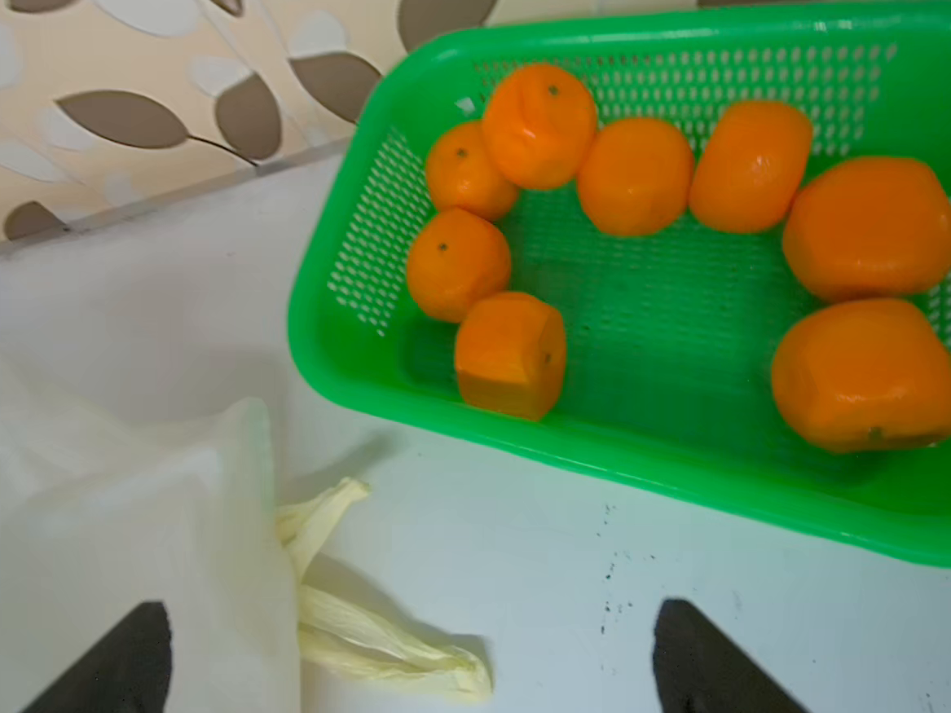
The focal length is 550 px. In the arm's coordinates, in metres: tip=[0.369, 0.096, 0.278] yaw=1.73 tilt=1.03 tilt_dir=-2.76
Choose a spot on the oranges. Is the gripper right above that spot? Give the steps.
Oranges: pixel (633, 177)
Where the gripper would land: (570, 658)
Error right in the image ≈ 0.081 m
Error up in the image ≈ 0.248 m
Image right, in the arm's axes = (cos(yaw), sin(yaw)) = (cos(1.73), sin(1.73)) = (-0.159, 0.987)
Image up, in the arm's axes = (-sin(yaw), cos(yaw)) = (-0.987, -0.159)
Move = error right × image right + error up × image up = 0.081 × (-0.159, 0.987) + 0.248 × (-0.987, -0.159) = (-0.258, 0.041) m
Goal = tip + move = (0.369, 0.096) + (-0.258, 0.041) = (0.111, 0.137) m
Length of the move = √((-0.258)² + 0.041²) = 0.261 m
Lined up (within 0.02 m)? 0.261 ≥ 0.02, so no
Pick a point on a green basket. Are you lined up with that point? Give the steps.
Green basket: pixel (699, 475)
Where the gripper would land: (570, 658)
Error right in the image ≈ 0.074 m
Error up in the image ≈ 0.064 m
Image right, in the arm's axes = (cos(yaw), sin(yaw)) = (cos(1.73), sin(1.73)) = (-0.159, 0.987)
Image up, in the arm's axes = (-sin(yaw), cos(yaw)) = (-0.987, -0.159)
Move = error right × image right + error up × image up = 0.074 × (-0.159, 0.987) + 0.064 × (-0.987, -0.159) = (-0.075, 0.063) m
Goal = tip + move = (0.369, 0.096) + (-0.075, 0.063) = (0.294, 0.159) m
Length of the move = √((-0.075)² + 0.063²) = 0.098 m
Lined up (within 0.02 m)? 0.098 ≥ 0.02, so no
